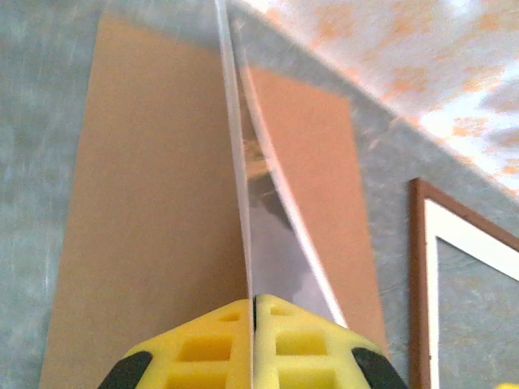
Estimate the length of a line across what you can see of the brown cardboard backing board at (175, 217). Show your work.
Physical size ~ 13.7 cm
Opposite edges: (70, 201), (239, 228)
Size in pixels = sqrt((239 - 70)**2 + (228 - 201)**2) = 171 px
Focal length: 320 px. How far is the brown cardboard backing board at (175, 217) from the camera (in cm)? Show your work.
Distance = focal length * physical size / size in pixels = 320 * 13.7 / 171 = 25.6 cm
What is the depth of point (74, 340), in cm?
20.7
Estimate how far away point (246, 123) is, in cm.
33.8
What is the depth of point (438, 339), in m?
0.373
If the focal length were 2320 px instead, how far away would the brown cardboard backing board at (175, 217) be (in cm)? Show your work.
Distance = focal length * physical size / size in pixels = 2320 * 13.7 / 171 = 185.9 cm
